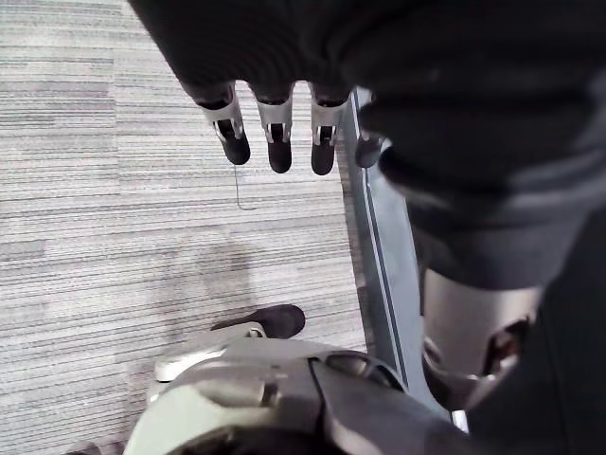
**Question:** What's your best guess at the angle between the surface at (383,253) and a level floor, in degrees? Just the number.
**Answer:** 9

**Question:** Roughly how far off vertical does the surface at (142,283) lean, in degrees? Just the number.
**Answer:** 90

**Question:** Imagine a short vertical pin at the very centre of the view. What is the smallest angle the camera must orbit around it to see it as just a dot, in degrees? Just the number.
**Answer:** 18

